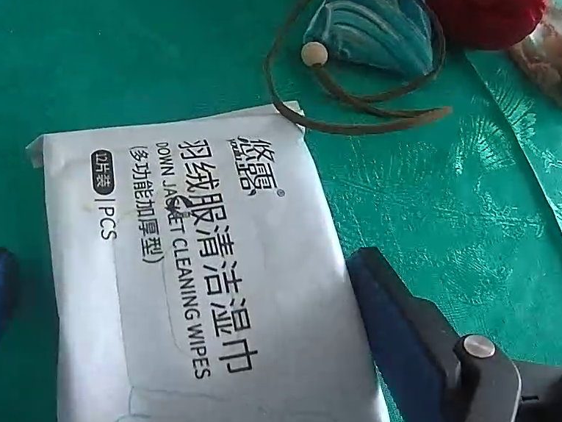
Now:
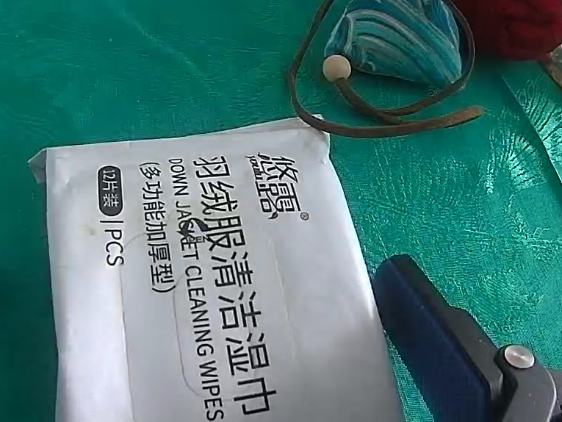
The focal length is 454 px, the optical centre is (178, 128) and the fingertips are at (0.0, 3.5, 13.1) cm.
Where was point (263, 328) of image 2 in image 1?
[244, 293]
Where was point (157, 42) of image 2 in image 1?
[144, 34]
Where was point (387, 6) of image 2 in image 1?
out of view
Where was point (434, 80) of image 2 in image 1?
[407, 69]
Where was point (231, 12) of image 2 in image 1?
[213, 6]
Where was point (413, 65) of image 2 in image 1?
[386, 54]
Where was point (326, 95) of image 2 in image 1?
[303, 82]
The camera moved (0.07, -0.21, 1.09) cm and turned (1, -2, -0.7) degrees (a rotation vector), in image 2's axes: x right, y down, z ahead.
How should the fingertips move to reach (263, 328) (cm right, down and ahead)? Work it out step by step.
Match in image 1: (244, 293)
Lens distortion: too large to triangulate
Depth ~ 8.6 cm
Right of the camera ~ 1.7 cm
Down from the camera ~ 4.1 cm
Offset = (right, down, depth) - fingertips = (1.7, 4.1, 8.6) - (0.0, 3.5, 13.1) = (1.7, 0.6, -4.5) cm
Would the fingertips close on that exact spot? maybe
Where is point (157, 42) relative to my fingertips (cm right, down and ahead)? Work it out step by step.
Match in image 1: (144, 34)
Lens distortion: small
Corrected for the turn = (144, 34) rotated by (-1, 2, 0.7) degrees = (161, 42)
Disparity in x = 161 - 157 = 4 px, too small to triangulate
Depth ~ 16.3 cm
Right of the camera = (x - centre x) * depth / focal length = (157 - 178) * 16.3 / 454 = -0.8 cm
Down from the camera = (y - centre y) * depth / focal length = (42 - 128) * 16.3 / 454 = -3.1 cm
Offset = (right, down, depth) - fingertips = (-0.8, -3.1, 16.3) - (0.0, 3.5, 13.1) = (-0.8, -6.6, 3.2) cm
Would the fingertips close on that exact spot? no
